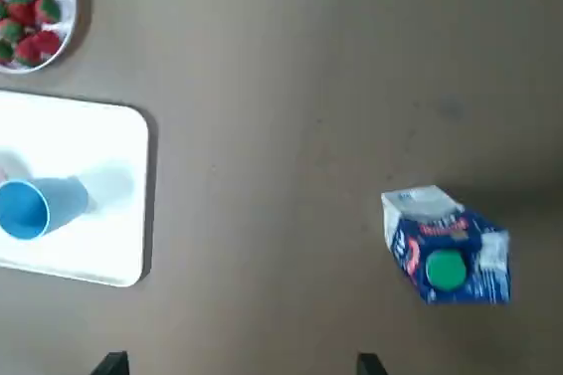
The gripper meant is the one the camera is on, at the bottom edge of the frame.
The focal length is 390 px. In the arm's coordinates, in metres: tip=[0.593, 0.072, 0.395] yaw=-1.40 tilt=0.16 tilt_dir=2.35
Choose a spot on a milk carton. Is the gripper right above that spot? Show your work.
Milk carton: pixel (447, 260)
Where the gripper would land: (298, 204)
Gap right in the image ~ 0.140 m
Gap up in the image ~ -0.018 m
Image right, in the arm's axes = (cos(yaw), sin(yaw)) = (cos(-1.40), sin(-1.40)) = (0.170, -0.985)
Image up, in the arm's axes = (-sin(yaw), cos(yaw)) = (0.985, 0.170)
Move = gap right * image right + gap up * image up = 0.140 * (0.170, -0.985) + (-0.018) * (0.985, 0.170) = (0.006, -0.141) m
Target = tip + move = (0.593, 0.072) + (0.006, -0.141) = (0.599, -0.069) m
Distance to move = sqrt(0.006**2 + (-0.141)**2) = 0.141 m
Lined up (within 0.02 m)? 0.141 >= 0.02, so no
